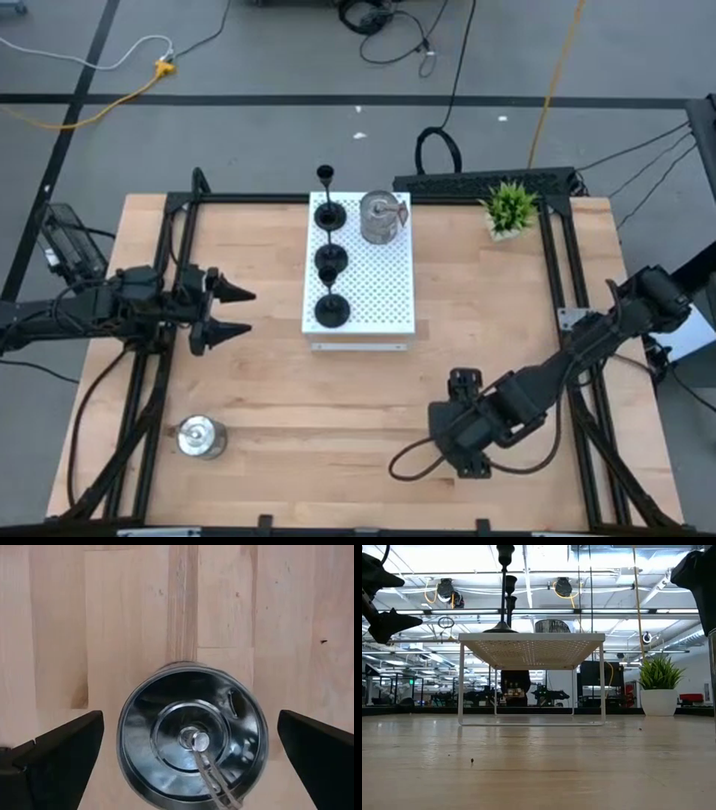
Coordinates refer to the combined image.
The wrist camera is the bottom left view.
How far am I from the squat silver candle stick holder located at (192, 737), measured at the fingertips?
The gap from the gripper tips to the squat silver candle stick holder located at (192, 737) is around 1.0 cm.
